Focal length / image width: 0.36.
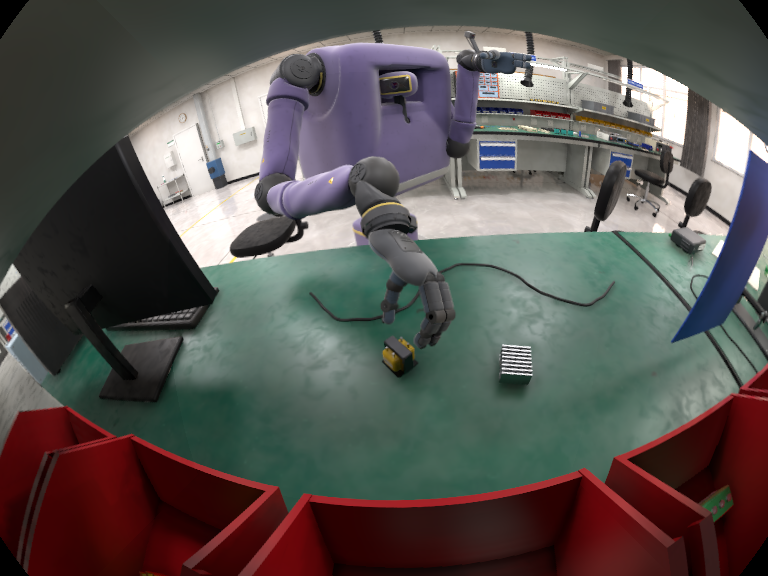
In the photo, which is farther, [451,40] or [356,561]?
[451,40]

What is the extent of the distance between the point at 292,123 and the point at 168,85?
1.806 feet

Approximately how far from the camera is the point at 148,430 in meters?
0.289

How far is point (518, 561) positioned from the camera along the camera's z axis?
0.205 feet

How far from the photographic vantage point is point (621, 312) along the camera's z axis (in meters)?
0.358

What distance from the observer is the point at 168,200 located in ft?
22.554

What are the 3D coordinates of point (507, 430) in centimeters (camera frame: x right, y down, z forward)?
(14.1, 16.3, 26.4)

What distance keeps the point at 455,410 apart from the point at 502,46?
7.445m

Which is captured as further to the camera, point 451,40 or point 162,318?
point 451,40

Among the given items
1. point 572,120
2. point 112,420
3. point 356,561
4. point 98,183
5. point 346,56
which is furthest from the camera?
point 572,120

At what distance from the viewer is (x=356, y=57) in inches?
17.87

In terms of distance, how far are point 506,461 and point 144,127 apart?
34.538ft

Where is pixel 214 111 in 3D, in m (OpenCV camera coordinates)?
(-4.528, -4.715, 5.319)

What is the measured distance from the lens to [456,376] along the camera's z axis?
1.105ft

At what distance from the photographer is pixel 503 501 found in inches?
2.53

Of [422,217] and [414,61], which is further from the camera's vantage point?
[422,217]

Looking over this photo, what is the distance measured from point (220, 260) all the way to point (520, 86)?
414.2cm

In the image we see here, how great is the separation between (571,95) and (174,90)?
4319 mm

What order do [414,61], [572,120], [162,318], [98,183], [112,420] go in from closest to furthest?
[98,183], [112,420], [162,318], [414,61], [572,120]

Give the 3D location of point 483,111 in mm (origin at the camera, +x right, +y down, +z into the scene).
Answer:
(1190, -2111, 2680)

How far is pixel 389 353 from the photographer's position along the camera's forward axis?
1.133 ft

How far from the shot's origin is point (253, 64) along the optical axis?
4.358 m

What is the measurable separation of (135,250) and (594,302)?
2.416 feet
